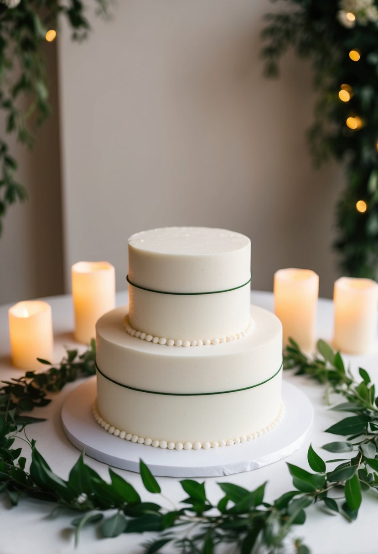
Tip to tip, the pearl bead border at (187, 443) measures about 213 millimetres.
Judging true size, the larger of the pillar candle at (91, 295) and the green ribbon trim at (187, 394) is the green ribbon trim.
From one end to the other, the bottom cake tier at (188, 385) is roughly 222 millimetres.
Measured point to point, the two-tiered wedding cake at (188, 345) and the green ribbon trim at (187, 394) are 61 millimetres apart.
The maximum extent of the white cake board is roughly 289 millimetres.
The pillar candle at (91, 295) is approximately 69 millimetres in width.
